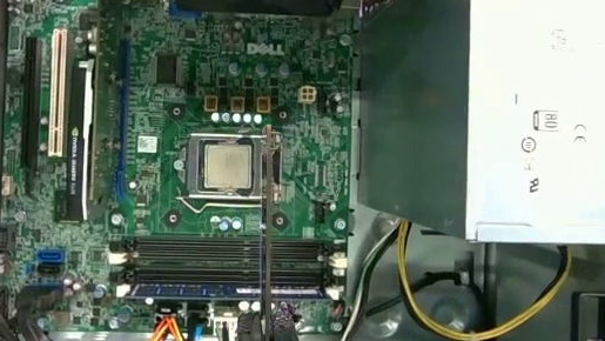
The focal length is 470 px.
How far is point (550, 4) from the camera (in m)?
0.197
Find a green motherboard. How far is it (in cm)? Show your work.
Location: (142, 102)
Endpoints: (4, 145), (349, 166)
Apparent span = sqrt((349 - 4)^2 + (166 - 145)^2) = 346 px
True span: about 24.2 cm
Distance from the camera = focal length * true span / apparent span = 470 * 24.2 / 346 = 32.9 cm
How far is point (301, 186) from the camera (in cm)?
33.2
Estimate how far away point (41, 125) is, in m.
0.315
